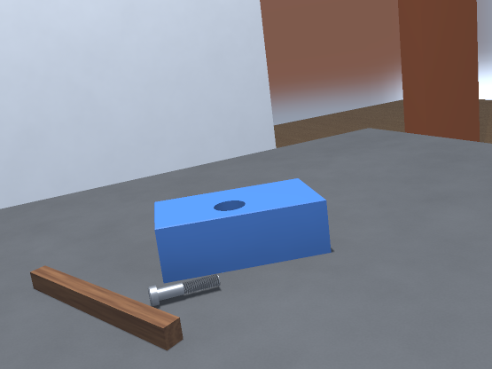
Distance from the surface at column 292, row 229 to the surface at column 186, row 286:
0.065 meters
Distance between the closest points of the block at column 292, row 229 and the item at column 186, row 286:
0.014 meters
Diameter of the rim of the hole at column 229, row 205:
0.018 meters
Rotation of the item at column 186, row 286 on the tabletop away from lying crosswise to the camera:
18 degrees
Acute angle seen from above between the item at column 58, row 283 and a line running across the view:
38 degrees
